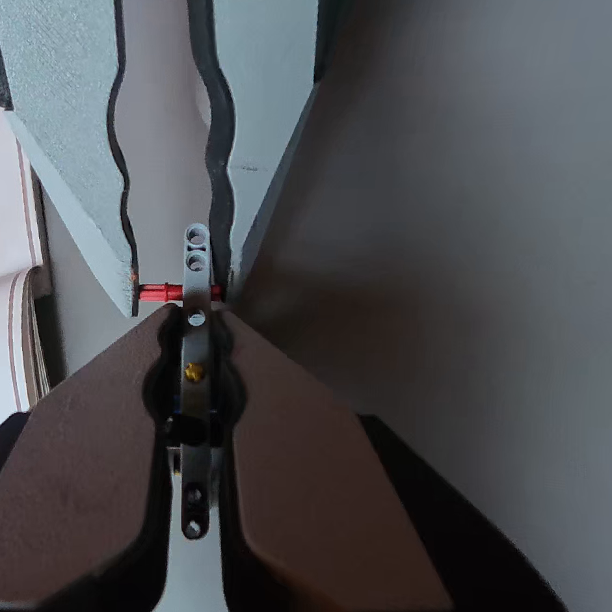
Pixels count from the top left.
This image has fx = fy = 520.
In the real scene, point (190, 220) and point (61, 279) are separated by 0.064 metres, point to point.
Looking through the camera, point (586, 136) is about 0.184 metres away.
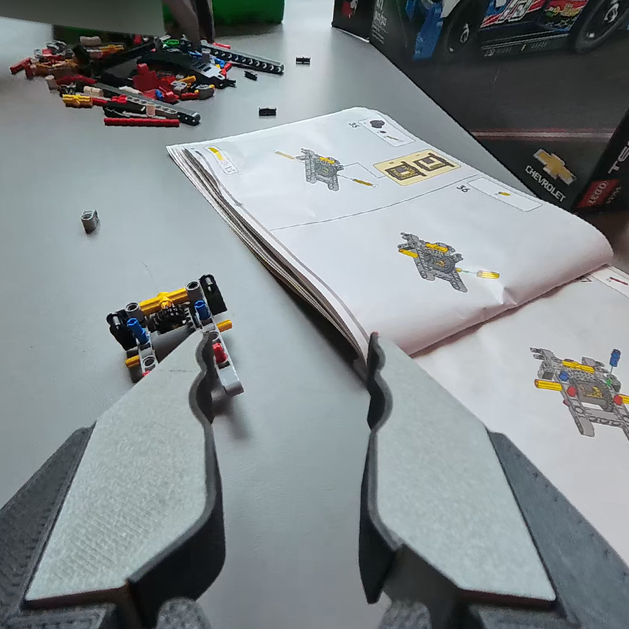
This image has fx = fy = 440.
In the real scene, point (140, 446) and point (523, 121) are separated by 0.384 metres, point to point.
Looking through the camera, point (289, 609) is about 0.140 metres away.
